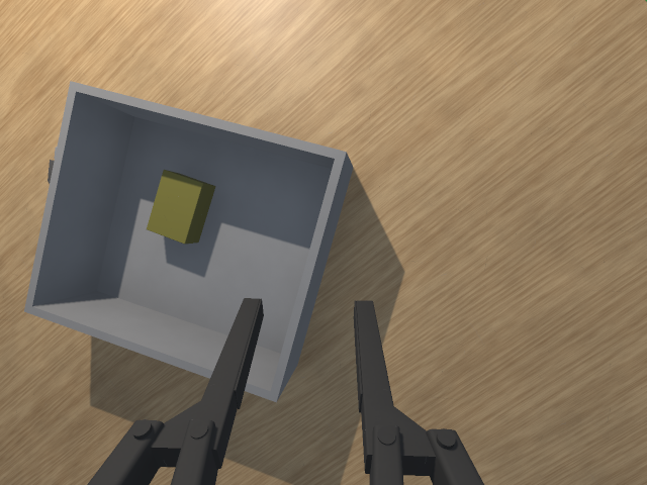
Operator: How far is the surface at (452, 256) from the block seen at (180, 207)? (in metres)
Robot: 0.234m.
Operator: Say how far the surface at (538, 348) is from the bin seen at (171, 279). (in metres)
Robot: 0.327m.
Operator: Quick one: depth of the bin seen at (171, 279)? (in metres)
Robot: 0.338m.
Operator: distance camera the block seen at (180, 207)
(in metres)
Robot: 0.305m.
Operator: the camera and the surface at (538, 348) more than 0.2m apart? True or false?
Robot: True.
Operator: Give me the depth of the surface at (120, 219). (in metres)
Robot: 0.342m.
